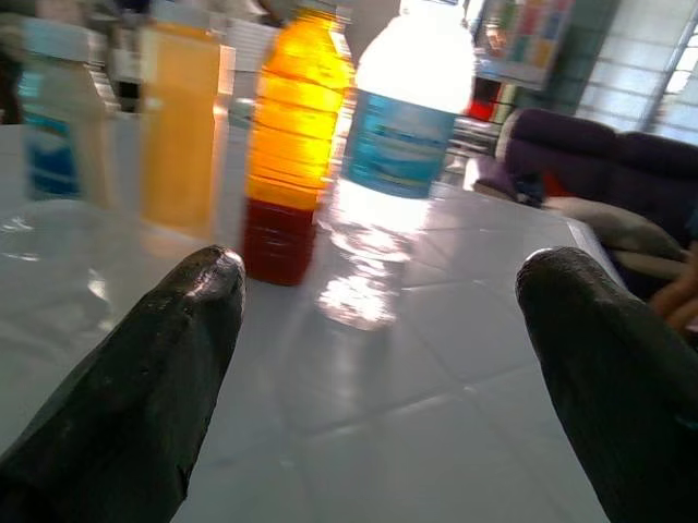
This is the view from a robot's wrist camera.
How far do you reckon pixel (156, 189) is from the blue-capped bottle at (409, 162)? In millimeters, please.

180 mm.

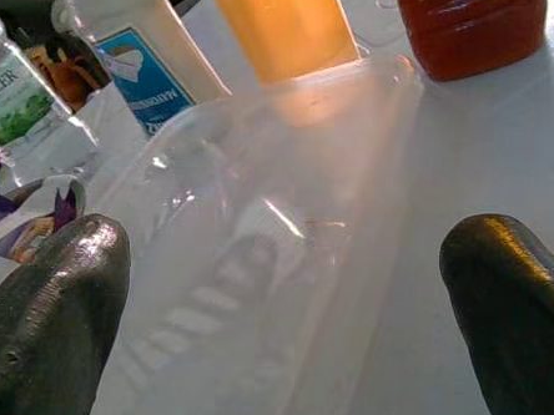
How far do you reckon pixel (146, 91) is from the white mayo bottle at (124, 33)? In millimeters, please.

34 mm.

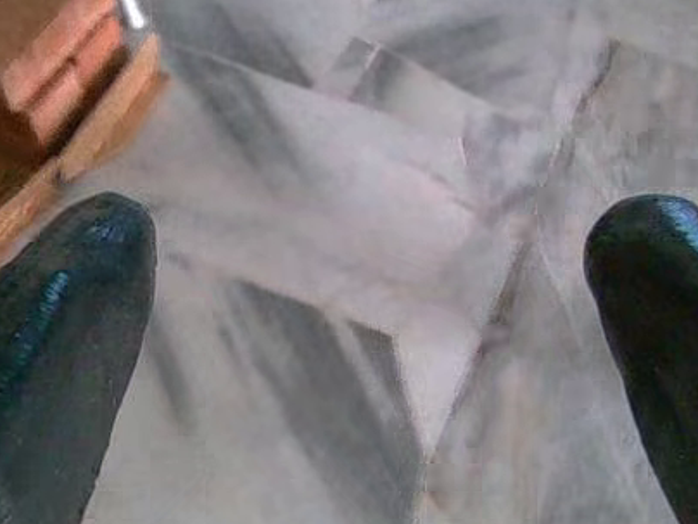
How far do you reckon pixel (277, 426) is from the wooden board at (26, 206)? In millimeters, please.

387 mm.

